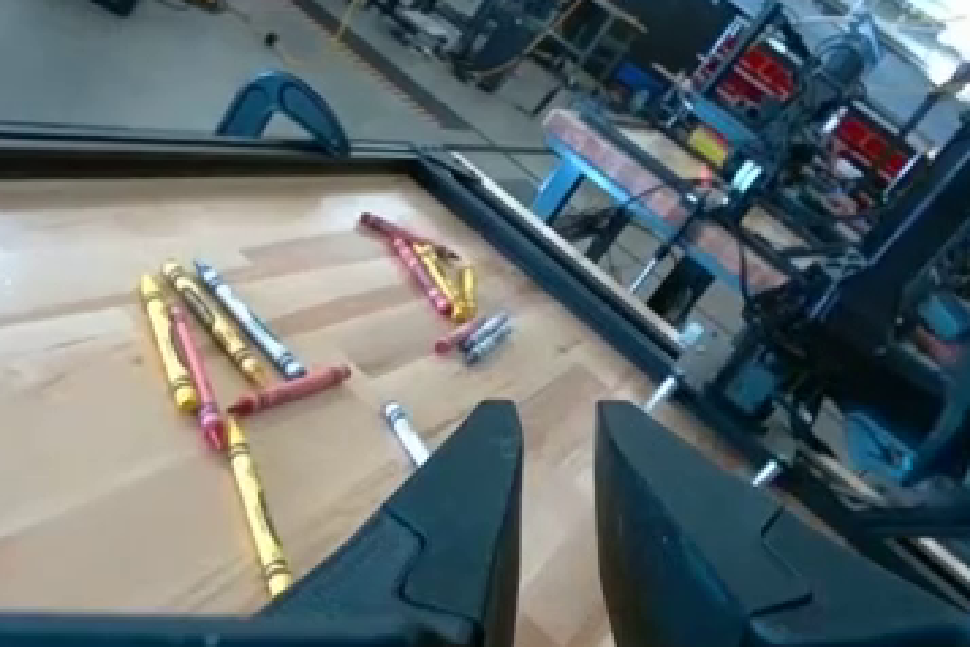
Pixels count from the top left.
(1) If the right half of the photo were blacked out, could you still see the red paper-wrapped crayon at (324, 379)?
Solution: yes
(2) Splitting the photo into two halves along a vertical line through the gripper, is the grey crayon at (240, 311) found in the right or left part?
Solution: left
